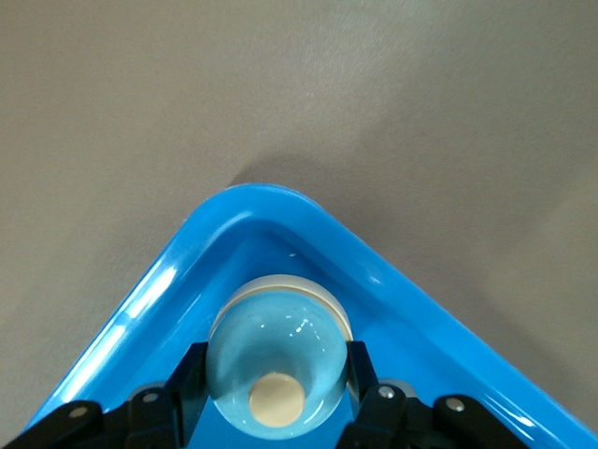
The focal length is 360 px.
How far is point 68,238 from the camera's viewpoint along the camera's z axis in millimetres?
175

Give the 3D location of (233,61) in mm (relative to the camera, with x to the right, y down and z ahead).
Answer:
(-31, -74, 162)

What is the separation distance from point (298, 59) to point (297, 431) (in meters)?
0.156

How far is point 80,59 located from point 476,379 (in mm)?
227

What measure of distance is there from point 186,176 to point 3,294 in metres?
0.111

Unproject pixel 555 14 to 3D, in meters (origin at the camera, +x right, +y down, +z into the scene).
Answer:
(0.115, -0.096, 0.162)

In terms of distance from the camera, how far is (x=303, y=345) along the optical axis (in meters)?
0.134

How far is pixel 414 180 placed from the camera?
17.4 centimetres

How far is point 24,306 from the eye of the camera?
180mm

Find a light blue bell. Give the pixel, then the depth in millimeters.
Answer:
(277, 345), 133 millimeters

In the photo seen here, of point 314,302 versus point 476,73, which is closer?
point 314,302

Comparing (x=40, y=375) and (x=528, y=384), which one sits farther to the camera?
(x=40, y=375)

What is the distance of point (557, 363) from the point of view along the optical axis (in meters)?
0.195

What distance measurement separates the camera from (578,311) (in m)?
0.189

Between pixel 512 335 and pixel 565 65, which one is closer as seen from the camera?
pixel 565 65

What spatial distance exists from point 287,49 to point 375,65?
0.133 ft

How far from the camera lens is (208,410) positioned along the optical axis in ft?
0.622

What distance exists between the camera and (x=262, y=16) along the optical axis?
0.523ft
